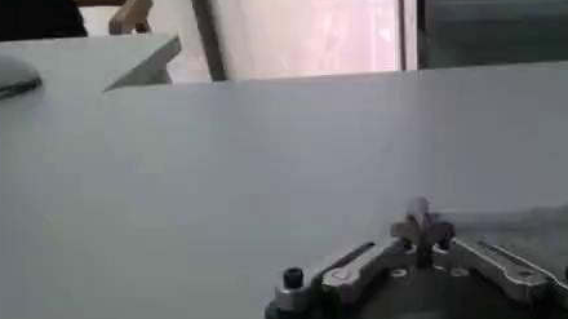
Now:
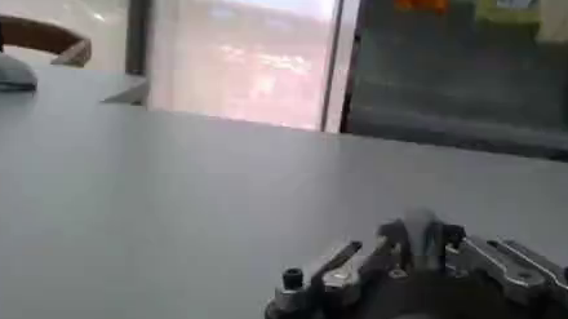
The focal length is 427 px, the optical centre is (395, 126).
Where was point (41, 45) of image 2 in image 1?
[106, 1]
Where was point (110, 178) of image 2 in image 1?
[64, 251]
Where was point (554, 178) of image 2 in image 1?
out of view
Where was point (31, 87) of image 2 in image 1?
[34, 83]
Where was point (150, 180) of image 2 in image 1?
[121, 241]
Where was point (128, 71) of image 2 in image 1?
[195, 7]
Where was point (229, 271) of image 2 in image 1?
out of view
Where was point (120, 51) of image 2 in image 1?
out of view
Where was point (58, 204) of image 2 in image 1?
out of view
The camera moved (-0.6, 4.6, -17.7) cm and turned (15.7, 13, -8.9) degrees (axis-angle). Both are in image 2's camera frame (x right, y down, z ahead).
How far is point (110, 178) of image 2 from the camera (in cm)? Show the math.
Same point in image 1: (64, 251)
Lens distortion: small
With the camera's turn undone = (64, 251) rotated by (-15.7, -13, 8.9) degrees = (-230, 362)
Shift in x = -230 - 110 = -340 px
Pixels from centre = -230 - 395 = -625 px
Depth = (focal length * move right - pixels from centre * move ahead) / shift = (427 * (-0.6) - (-625) * (-17.7)) / (-340) = (-256.2 - 11062.5) / (-340) = -11318.7 / (-340) = 33.3 cm
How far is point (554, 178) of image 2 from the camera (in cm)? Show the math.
Same point in image 1: out of view, so can't triangulate
Depth by eye ≈ 57.3 cm
